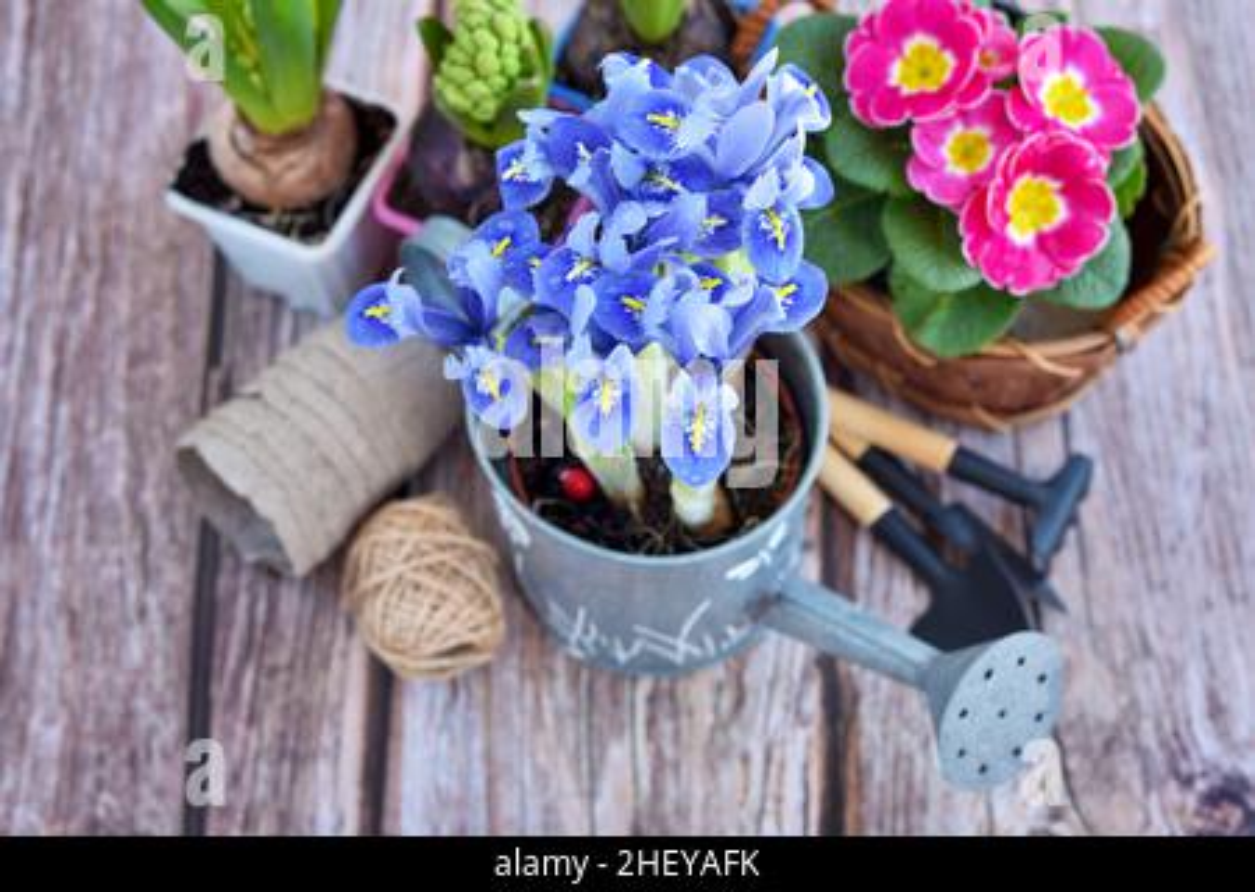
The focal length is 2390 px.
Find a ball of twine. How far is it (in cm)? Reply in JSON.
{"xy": [425, 589], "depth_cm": 90.3}
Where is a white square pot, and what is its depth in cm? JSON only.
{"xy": [305, 260], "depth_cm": 92.8}
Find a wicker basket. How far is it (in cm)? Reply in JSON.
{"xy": [1041, 360], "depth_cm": 88.3}
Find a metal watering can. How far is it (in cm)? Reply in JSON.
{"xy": [759, 592], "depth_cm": 86.6}
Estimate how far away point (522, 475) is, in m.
0.859
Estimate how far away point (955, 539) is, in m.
0.940
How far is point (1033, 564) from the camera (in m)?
0.943
